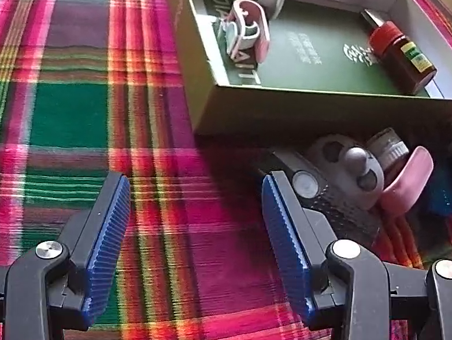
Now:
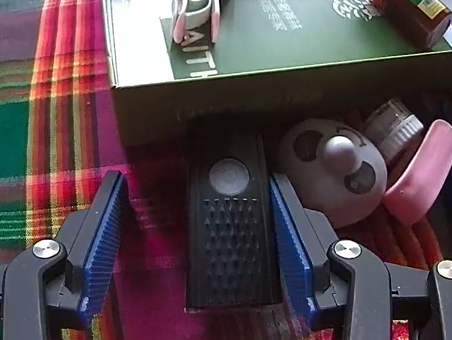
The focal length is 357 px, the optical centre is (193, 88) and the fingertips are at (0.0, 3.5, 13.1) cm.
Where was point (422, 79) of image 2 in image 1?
[408, 116]
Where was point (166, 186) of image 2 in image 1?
[230, 170]
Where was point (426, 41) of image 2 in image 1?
[413, 89]
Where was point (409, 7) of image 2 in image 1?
[403, 61]
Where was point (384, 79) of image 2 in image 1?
[381, 111]
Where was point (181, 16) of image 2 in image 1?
[239, 38]
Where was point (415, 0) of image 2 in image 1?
[410, 56]
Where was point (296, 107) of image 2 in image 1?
[323, 122]
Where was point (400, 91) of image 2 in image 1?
[392, 122]
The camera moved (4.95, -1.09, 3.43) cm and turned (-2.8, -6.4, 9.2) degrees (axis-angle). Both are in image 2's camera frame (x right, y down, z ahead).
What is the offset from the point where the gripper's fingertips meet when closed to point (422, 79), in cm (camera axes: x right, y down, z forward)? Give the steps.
In image 1: (408, 116)
Lens distortion: too large to triangulate
Depth by eye ~ 14.8 cm
Right of the camera ~ 11.1 cm
Down from the camera ~ -0.5 cm
From the fingertips = (right, down, depth) - fingertips = (11.1, -0.5, 14.8) - (0.0, 3.5, 13.1) = (11.1, -4.0, 1.7) cm
Is that point where the fingertips would close? no
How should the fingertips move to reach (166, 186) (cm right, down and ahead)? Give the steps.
In image 1: (230, 170)
Lens distortion: small
Without the rotation = (230, 170) rotated by (2.8, 6.4, -9.2) degrees = (282, 143)
Shift in x = 282 - 166 = 116 px
Pixels from centre = 282 - 193 = 89 px
Depth = (focal length * move right - pixels from centre * move ahead) / shift = (357 * 4.95 - 89 * 3.43) / 116 = (1767.15 - 305.27) / 116 = 1461.88 / 116 = 12.6 cm
Right of the camera = (x - centre x) * depth / focal length = (166 - 193) * 12.6 / 357 = -1.0 cm
Down from the camera = (y - centre y) * depth / focal length = (186 - 88) * 12.6 / 357 = 3.5 cm
From the fingertips = (right, down, depth) - fingertips = (-1.0, 3.5, 12.6) - (0.0, 3.5, 13.1) = (-1.0, 0.0, -0.5) cm
Is that point where the fingertips would close? yes
